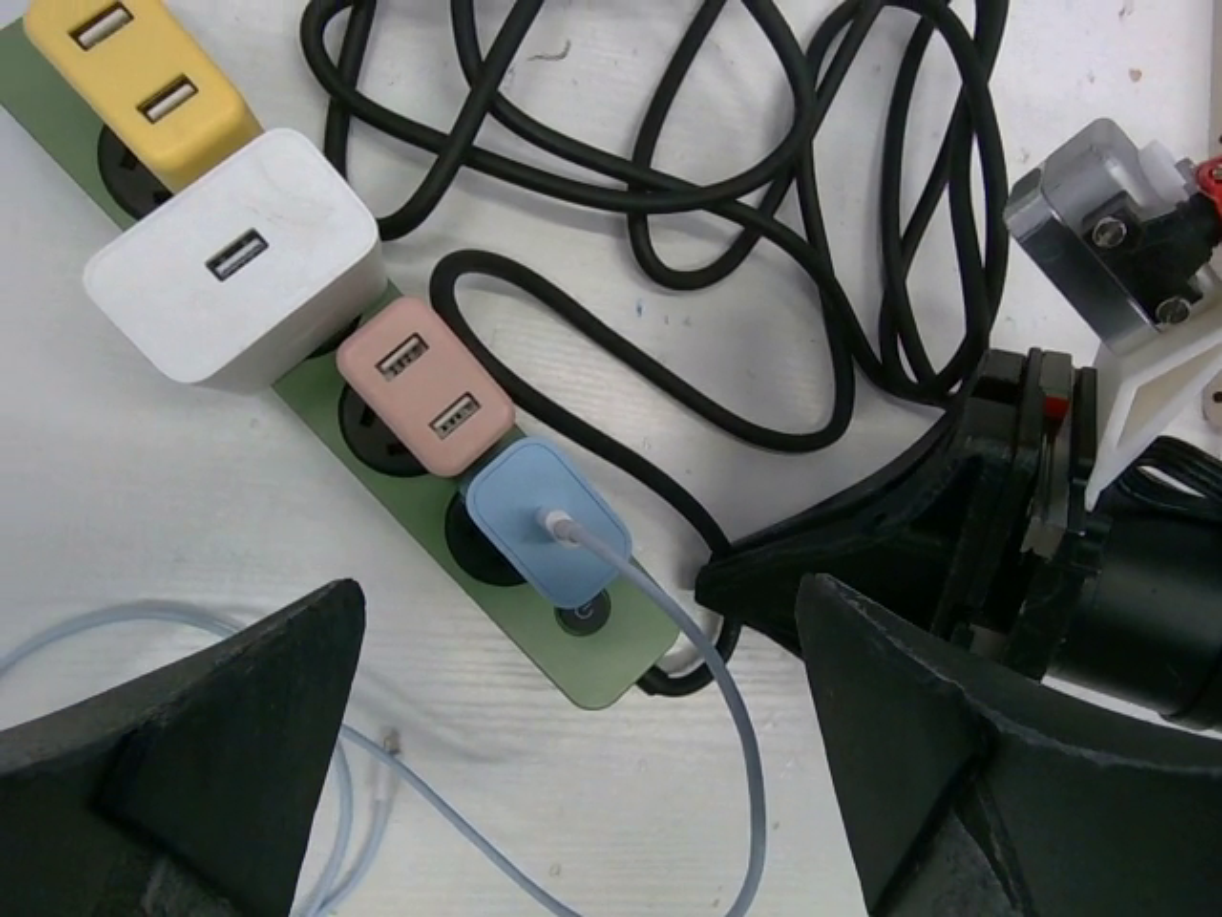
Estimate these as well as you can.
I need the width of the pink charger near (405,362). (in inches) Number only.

1.0

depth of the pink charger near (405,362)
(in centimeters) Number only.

17.5

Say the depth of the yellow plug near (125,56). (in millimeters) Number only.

156

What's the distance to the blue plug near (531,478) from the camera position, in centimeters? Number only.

18.4

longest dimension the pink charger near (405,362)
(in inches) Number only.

1.6

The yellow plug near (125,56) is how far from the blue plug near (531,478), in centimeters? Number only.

12.5

